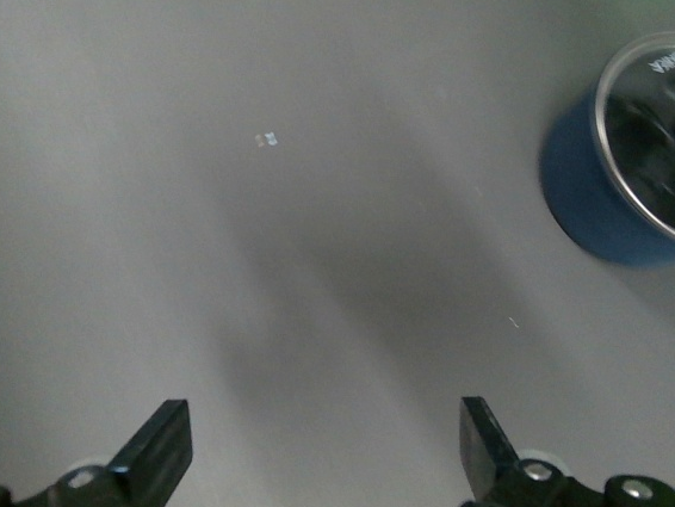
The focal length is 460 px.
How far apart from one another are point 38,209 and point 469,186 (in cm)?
32.7

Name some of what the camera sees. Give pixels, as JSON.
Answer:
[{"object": "saucepan", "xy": [637, 165]}]

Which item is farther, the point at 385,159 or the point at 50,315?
the point at 385,159

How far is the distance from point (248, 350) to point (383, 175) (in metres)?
0.171

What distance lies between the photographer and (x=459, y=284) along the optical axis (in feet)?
1.182

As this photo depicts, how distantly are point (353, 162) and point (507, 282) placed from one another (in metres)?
0.157

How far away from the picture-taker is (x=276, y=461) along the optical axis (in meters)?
0.317

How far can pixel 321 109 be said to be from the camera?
1.248 ft

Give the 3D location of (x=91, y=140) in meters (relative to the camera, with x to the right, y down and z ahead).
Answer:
(-0.185, -0.085, 0.353)

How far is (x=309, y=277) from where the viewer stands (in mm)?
348

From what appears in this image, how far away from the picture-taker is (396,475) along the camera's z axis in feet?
1.061

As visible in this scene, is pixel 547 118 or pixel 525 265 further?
pixel 547 118

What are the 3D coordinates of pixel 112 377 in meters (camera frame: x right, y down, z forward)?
(-0.152, 0.084, 0.317)

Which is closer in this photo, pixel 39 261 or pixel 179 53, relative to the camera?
pixel 39 261

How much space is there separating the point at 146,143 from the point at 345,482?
0.288m

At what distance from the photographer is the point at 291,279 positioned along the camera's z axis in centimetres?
34.6

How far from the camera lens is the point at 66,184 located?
13.52 inches

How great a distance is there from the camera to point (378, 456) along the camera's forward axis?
0.325m
